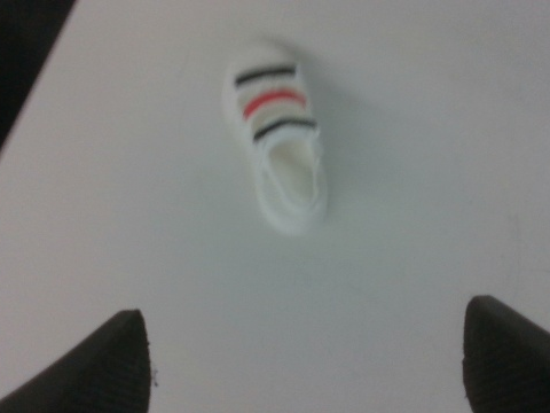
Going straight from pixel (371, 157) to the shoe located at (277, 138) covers 9.0 centimeters.
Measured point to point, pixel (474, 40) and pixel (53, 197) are 32.0 centimeters apart.
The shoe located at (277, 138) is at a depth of 30.9 centimeters.
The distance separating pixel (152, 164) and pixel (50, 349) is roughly 13.3 centimeters.
